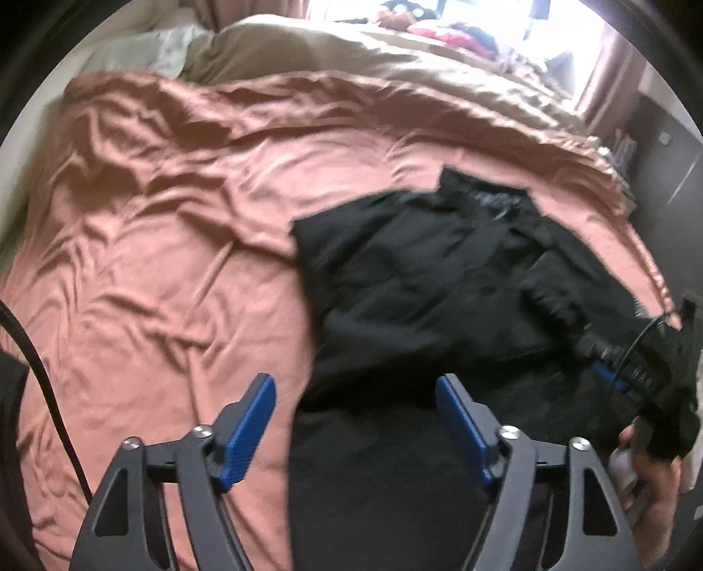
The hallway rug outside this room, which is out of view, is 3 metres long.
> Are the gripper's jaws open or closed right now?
Open.
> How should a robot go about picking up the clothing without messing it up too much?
Pinch an edge and lift slowly.
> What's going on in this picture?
A dark garment is spread out on a bed with rumpled pinkish bedding, with two blue-padded gripper fingers in front and a person's hand holding a black device at the right.
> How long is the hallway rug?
3 metres.
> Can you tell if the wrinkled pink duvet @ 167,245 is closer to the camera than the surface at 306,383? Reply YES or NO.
NO
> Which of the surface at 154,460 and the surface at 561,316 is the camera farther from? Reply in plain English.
Of the surface at 154,460 and the surface at 561,316, the one sitting further away is the surface at 561,316.
